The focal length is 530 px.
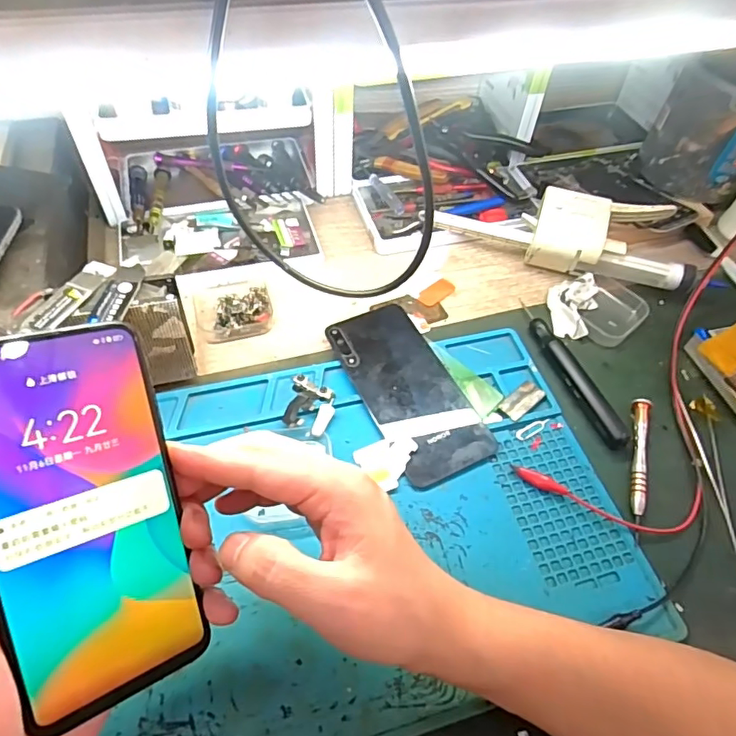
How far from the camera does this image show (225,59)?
453 mm

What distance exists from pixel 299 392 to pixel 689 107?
1.552 ft

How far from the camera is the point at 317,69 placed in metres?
0.46

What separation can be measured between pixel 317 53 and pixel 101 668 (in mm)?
465

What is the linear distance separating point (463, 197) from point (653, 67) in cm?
29.6

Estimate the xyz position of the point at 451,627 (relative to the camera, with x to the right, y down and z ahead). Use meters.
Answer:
(0.035, 0.111, 0.226)

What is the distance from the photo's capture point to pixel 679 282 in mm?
463

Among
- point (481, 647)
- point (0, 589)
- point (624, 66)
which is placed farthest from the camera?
point (624, 66)

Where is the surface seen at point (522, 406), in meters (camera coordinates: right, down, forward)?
(0.117, 0.030, 0.403)

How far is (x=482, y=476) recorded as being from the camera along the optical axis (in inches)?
14.64

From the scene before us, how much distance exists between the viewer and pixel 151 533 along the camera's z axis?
236 mm

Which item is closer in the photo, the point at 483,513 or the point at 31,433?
the point at 31,433

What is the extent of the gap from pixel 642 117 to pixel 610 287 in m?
0.30

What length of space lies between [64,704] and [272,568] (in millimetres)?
101

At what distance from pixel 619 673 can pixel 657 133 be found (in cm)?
52.9

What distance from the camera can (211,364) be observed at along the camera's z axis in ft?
1.40

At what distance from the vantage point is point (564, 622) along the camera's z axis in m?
0.26

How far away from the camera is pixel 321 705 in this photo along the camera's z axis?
28.6cm

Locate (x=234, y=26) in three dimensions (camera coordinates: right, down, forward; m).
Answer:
(-0.111, -0.284, 0.441)

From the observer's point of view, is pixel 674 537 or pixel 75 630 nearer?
pixel 75 630

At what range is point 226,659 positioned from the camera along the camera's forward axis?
0.971 ft

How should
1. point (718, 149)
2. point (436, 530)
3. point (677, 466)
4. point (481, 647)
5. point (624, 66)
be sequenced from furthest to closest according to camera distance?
1. point (624, 66)
2. point (718, 149)
3. point (677, 466)
4. point (436, 530)
5. point (481, 647)
